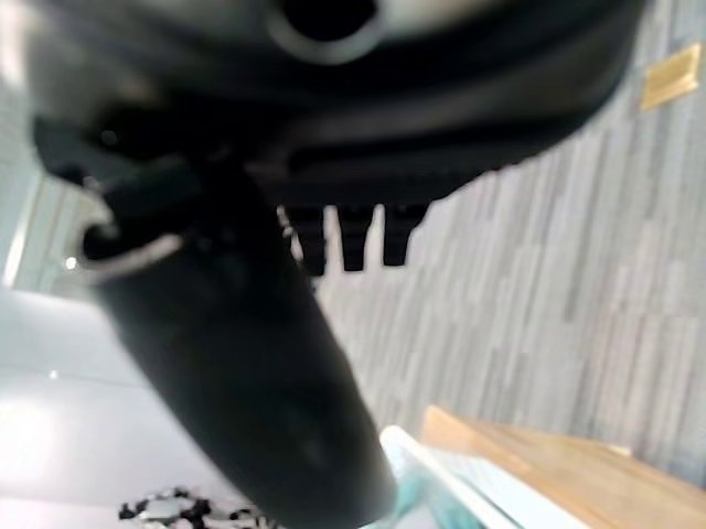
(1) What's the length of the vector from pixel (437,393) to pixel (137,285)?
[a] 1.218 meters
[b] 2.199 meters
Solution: [a]
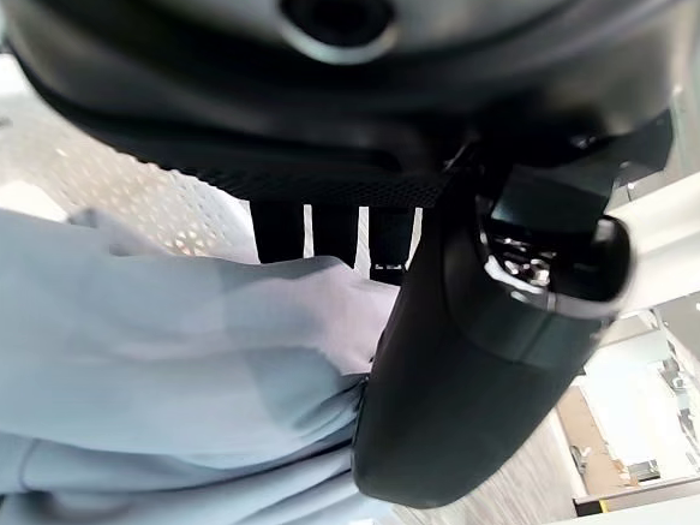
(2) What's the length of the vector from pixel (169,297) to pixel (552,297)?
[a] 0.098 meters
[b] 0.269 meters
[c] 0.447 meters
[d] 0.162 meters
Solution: [a]
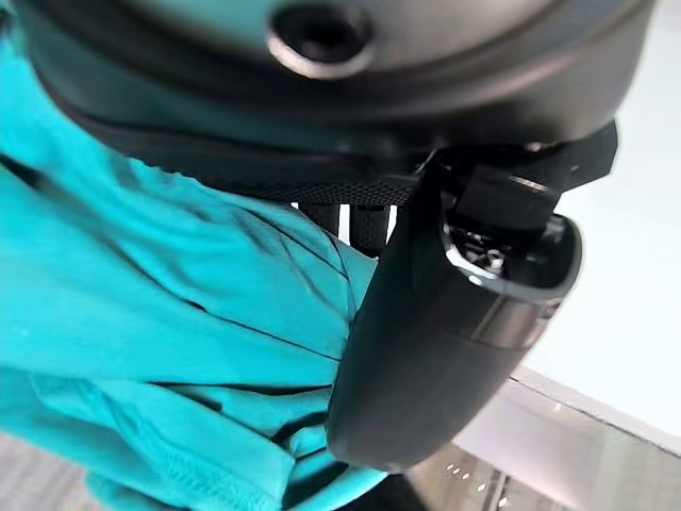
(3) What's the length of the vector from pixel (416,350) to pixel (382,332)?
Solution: 0.009 meters.
